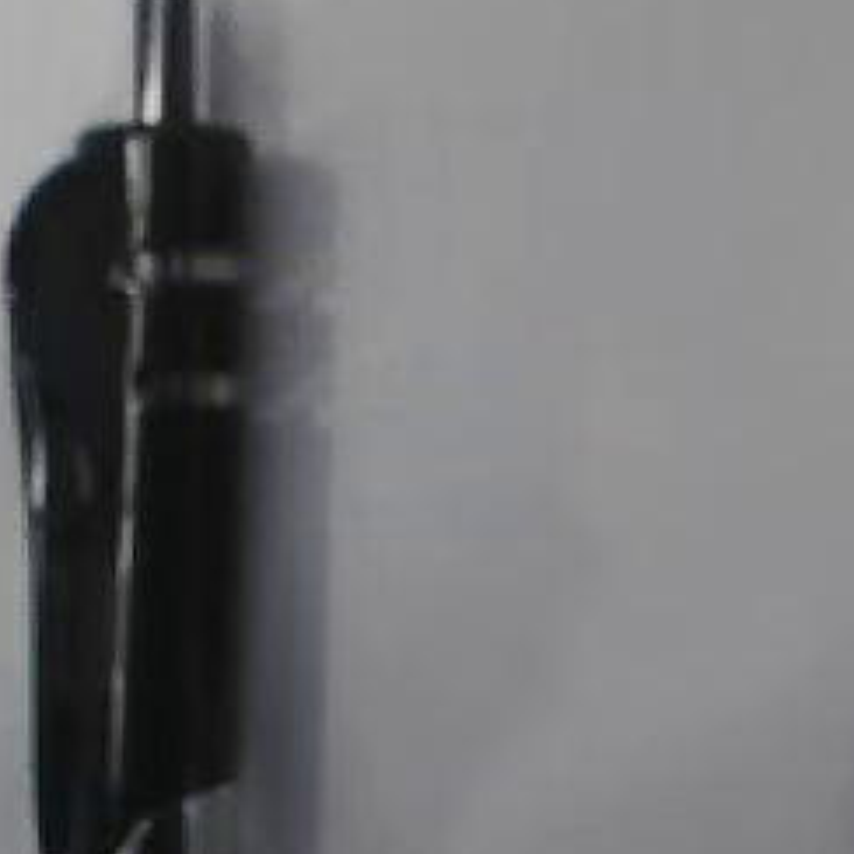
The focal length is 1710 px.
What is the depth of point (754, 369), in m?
0.116
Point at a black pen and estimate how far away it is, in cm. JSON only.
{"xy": [124, 267], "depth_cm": 10.7}
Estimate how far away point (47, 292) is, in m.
0.108
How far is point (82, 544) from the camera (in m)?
0.109
